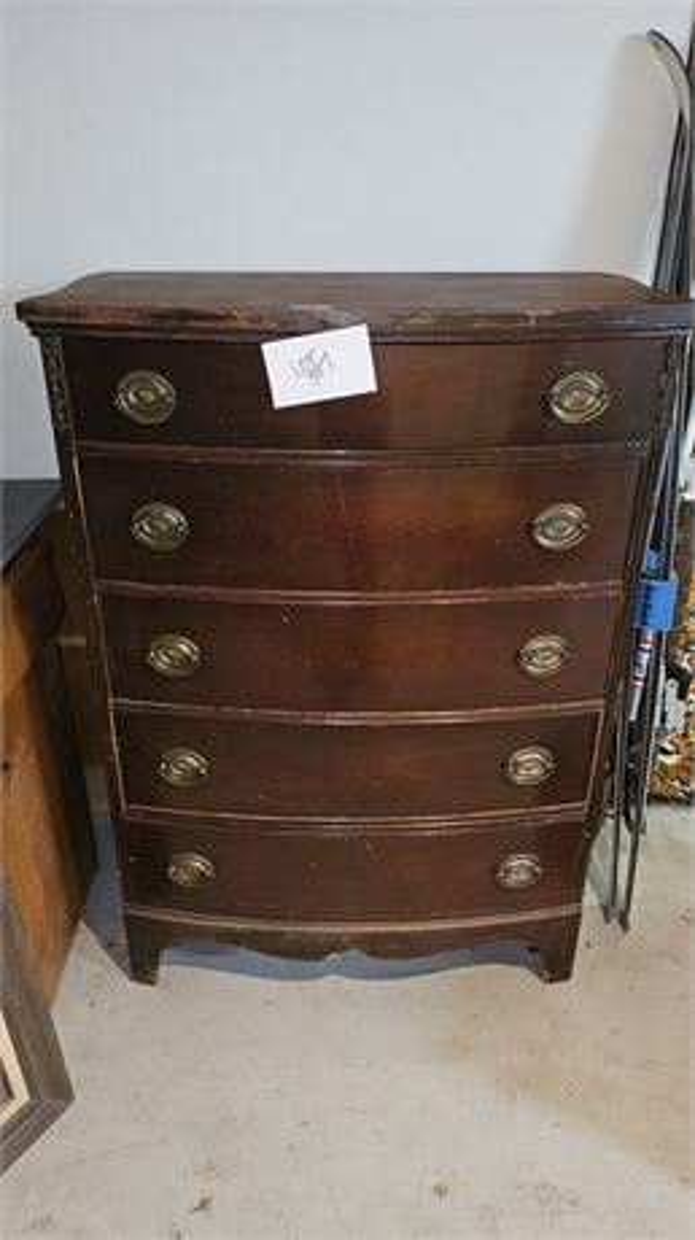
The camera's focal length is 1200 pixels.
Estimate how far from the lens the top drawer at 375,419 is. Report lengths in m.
~1.51 m

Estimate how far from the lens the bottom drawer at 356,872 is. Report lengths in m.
~1.88 m

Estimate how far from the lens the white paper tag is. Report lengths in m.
~1.47 m

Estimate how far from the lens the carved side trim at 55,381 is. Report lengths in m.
~1.52 m

